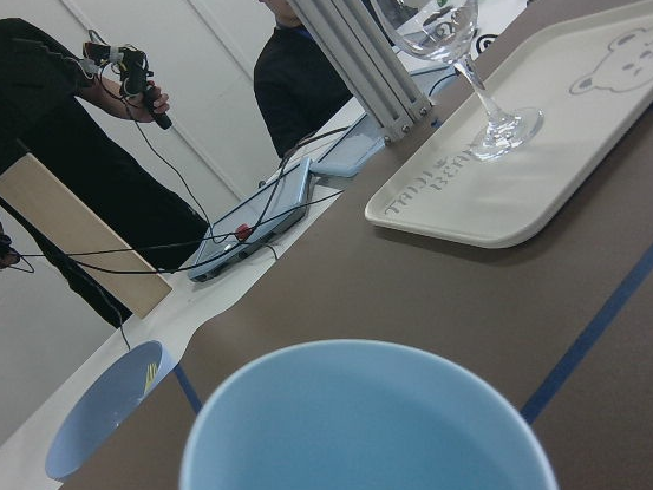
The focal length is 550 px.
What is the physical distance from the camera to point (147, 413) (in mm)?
558

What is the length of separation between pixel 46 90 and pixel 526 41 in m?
0.860

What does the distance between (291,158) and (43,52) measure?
0.533m

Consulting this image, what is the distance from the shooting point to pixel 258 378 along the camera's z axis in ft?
0.595

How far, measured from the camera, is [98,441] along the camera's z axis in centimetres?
71.0

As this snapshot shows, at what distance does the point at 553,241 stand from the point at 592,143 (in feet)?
0.336

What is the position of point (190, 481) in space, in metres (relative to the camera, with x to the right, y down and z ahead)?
(-0.037, 0.065, 0.150)

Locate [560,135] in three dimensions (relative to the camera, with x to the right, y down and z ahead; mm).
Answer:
(189, -89, 451)

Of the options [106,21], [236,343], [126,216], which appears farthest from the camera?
[106,21]

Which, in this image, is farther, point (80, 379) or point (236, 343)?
point (80, 379)

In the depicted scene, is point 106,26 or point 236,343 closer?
point 236,343

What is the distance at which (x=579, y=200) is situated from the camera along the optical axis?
0.378m

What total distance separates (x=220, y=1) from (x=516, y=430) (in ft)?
8.407

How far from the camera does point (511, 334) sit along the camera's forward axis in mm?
327

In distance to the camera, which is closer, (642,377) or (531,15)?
(642,377)

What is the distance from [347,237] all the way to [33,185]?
762mm

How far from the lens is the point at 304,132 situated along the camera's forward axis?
5.003 feet

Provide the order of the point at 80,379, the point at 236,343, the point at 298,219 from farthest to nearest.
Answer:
1. the point at 80,379
2. the point at 298,219
3. the point at 236,343

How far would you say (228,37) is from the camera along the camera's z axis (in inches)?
95.86

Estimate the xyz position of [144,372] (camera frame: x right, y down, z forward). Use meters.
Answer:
(-0.249, 0.175, 0.746)

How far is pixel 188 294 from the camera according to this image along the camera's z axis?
3.531 feet

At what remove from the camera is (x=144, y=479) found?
46.8 cm

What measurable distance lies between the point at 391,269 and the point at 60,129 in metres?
1.237
